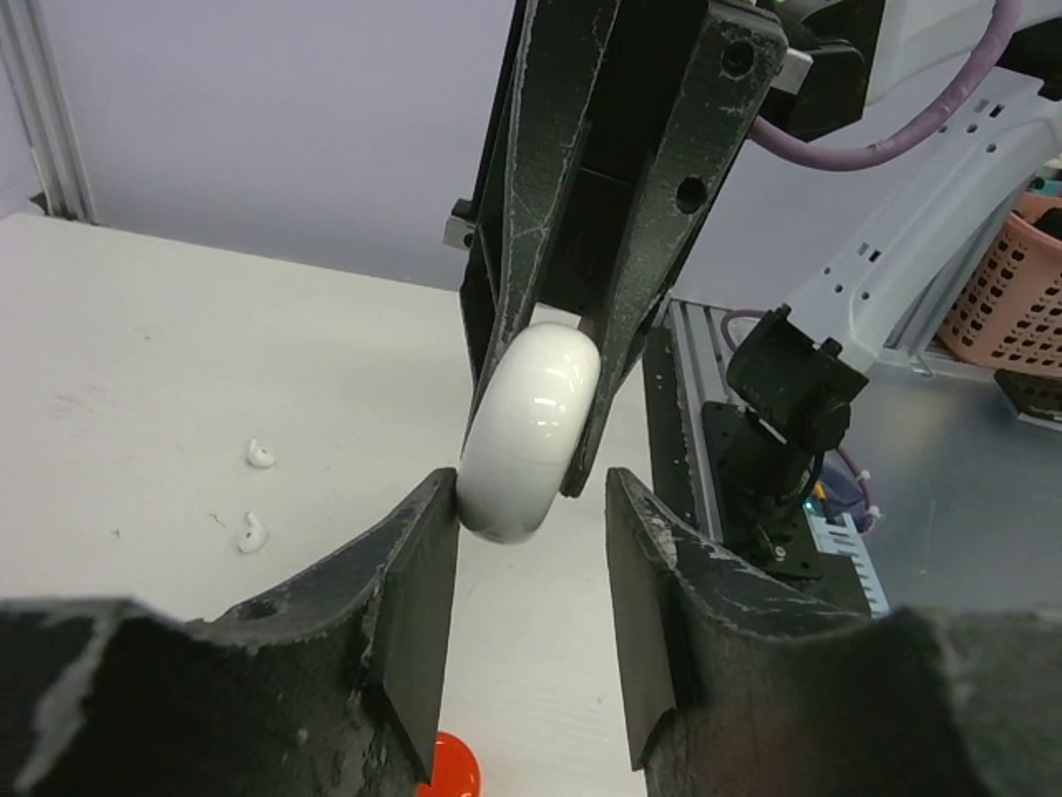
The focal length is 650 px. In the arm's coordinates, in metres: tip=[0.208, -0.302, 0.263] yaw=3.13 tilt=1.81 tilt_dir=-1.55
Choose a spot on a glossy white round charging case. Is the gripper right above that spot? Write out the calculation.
Glossy white round charging case: pixel (533, 414)
Going straight down, the gripper lands at: (530, 480)
Gap right in the image ≈ -0.003 m
Gap up in the image ≈ -0.013 m, after correcting for the viewing angle (in raw pixels, the point is above the landing spot)
Image right, in the arm's axes = (cos(yaw), sin(yaw)) = (cos(3.13), sin(3.13)) = (-1.000, 0.012)
Image up, in the arm's axes = (-sin(yaw), cos(yaw)) = (-0.012, -1.000)
Move = gap right × image right + gap up × image up = -0.003 × (-1.000, 0.012) + (-0.013) × (-0.012, -1.000) = (0.003, 0.013) m
Target = tip + move = (0.208, -0.302) + (0.003, 0.013) = (0.211, -0.289) m
Length of the move = √(0.003² + 0.013²) = 0.013 m
Lined up (within 0.02 m)? 0.013 < 0.02, so yes
